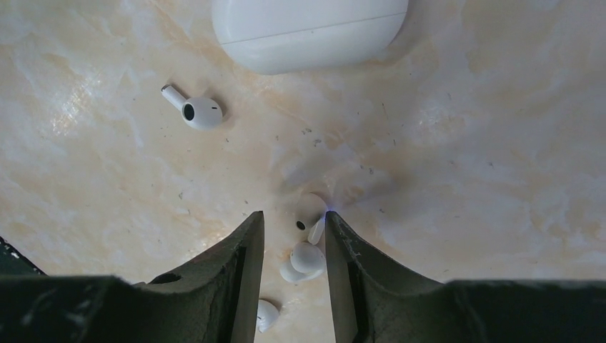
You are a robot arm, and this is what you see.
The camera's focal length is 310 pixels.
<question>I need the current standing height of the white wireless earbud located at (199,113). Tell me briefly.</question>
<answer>It stands 1.7 centimeters high.</answer>
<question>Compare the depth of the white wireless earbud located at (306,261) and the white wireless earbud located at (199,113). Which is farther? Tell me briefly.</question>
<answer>The white wireless earbud located at (306,261) is the more distant one.</answer>
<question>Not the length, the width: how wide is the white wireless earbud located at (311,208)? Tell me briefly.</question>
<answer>Roughly 1.3 centimeters.</answer>
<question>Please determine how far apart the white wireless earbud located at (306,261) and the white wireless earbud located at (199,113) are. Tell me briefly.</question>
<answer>Around 9.1 centimeters.</answer>
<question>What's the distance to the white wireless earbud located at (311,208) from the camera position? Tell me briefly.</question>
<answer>I'd say 16.0 centimeters.</answer>
